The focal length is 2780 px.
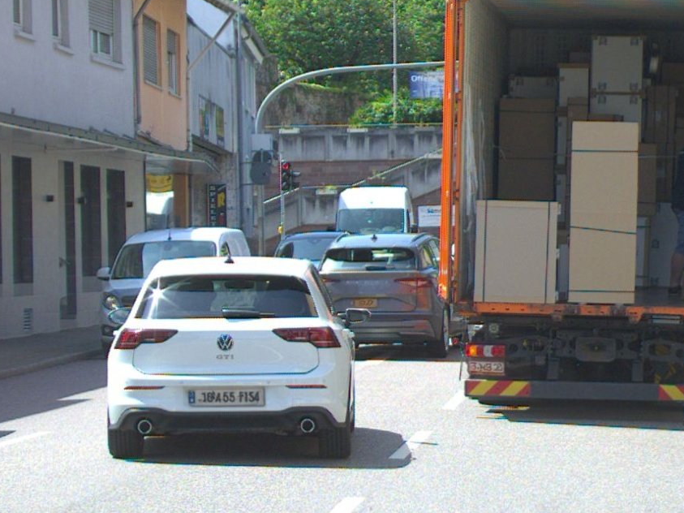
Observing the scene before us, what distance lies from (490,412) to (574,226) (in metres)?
1.94

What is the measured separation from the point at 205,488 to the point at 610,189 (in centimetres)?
801

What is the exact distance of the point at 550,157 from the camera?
1160 inches

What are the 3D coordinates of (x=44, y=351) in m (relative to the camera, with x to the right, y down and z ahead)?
(-4.13, 1.31, 38.71)

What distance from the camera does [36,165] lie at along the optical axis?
4359 centimetres

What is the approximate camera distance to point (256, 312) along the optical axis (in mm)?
19054

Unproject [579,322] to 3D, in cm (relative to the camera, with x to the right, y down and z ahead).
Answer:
(218, 60, 2540)

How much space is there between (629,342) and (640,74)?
16.1 ft

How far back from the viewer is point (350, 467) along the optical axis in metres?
19.2

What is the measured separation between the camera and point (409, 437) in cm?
2229

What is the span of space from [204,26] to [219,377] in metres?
40.1

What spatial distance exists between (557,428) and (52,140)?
22.3 metres

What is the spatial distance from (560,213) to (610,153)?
697 millimetres

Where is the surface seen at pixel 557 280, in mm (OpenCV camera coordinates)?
(1930, 210, 24787)

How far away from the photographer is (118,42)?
163ft

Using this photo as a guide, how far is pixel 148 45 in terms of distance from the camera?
169ft

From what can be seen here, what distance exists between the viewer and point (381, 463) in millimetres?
19735

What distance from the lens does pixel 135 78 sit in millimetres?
50237
